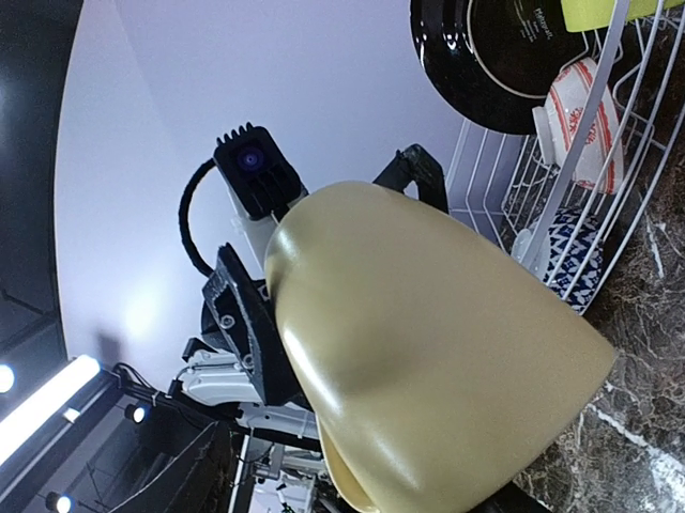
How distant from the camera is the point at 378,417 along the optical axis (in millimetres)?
71

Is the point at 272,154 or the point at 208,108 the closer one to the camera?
the point at 272,154

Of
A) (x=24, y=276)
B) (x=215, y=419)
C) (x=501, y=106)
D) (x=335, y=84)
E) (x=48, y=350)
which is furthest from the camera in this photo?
(x=48, y=350)

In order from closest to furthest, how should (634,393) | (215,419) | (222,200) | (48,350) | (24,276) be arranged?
(634,393) → (215,419) → (222,200) → (24,276) → (48,350)

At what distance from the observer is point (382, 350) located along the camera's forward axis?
0.079 metres

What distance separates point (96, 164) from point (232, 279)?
2.397ft

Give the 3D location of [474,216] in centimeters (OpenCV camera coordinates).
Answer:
(24.9, -7.2, 60.8)

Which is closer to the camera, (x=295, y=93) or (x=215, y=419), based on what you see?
(x=215, y=419)

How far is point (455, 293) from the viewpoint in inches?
3.21

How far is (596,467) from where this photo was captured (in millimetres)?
214

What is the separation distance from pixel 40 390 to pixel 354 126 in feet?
2.692

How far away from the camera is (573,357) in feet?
0.214

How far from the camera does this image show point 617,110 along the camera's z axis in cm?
18.4

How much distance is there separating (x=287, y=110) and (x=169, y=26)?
11.82 inches

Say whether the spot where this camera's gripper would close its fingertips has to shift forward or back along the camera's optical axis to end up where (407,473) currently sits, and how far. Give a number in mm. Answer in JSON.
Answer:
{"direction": "back", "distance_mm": 31}

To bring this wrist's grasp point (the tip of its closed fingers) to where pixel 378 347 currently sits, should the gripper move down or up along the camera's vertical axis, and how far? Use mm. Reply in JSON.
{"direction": "up", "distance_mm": 32}

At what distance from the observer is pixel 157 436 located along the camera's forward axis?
2.772 feet

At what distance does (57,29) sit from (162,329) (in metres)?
2.934

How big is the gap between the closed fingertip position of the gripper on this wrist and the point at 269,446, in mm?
928

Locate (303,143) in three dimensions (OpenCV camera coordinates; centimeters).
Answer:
(-5.0, -19.5, 60.7)

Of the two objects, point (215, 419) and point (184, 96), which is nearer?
point (215, 419)

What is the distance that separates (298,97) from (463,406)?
0.607m

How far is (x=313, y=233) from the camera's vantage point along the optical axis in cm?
11.2

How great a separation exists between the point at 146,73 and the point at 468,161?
0.619 m

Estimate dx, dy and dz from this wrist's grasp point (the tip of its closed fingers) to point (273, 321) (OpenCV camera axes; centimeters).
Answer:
(-2.0, -3.1, 2.6)

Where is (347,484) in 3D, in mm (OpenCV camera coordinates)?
(5, 82, 115)

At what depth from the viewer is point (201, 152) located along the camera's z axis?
62.1cm
